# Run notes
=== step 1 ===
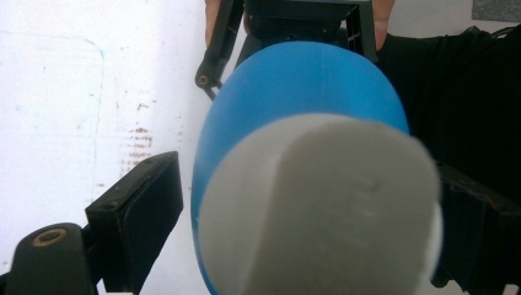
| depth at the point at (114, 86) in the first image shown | 36.8 cm |
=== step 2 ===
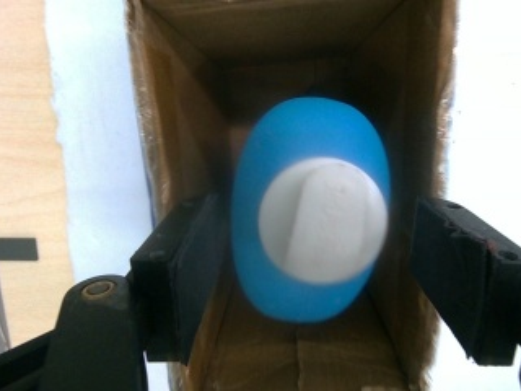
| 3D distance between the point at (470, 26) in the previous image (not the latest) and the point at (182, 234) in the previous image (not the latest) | 124.9 cm |
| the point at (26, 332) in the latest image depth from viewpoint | 34.1 cm |
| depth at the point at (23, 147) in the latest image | 30.6 cm |
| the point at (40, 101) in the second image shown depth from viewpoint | 29.7 cm |
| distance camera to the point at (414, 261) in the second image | 9.4 cm |
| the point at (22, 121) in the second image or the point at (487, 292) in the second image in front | The point at (487, 292) in the second image |
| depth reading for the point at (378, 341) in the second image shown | 15.4 cm |
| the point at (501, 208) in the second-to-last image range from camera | 7.3 cm |
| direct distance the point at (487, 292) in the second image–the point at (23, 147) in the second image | 34.6 cm |
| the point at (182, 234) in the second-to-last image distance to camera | 37.0 cm |
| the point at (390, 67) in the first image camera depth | 45.8 cm |
